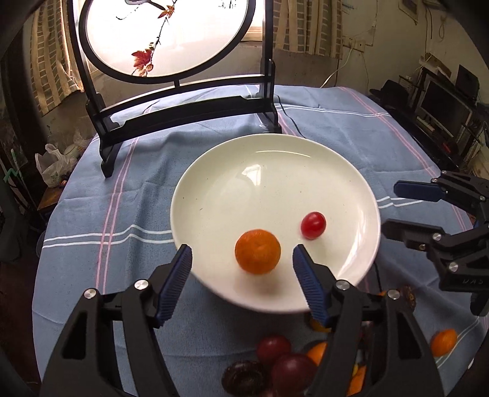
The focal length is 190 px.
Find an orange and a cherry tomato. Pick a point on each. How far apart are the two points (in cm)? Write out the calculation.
Orange: at (257, 250), depth ~ 16.4 cm
Cherry tomato: at (313, 225), depth ~ 19.5 cm
Offset in the image plane ~ 6.7 cm
Depth offset = 19.5 - 16.4 = 3.1 cm
Total distance = sqrt(offset in the image plane**2 + depth offset**2) = sqrt(6.7**2 + 3.1**2) = 7.4 cm
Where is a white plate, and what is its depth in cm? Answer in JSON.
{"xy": [260, 181], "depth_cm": 26.4}
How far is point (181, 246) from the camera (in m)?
0.108
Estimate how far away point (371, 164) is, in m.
0.297
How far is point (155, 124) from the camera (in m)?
0.321
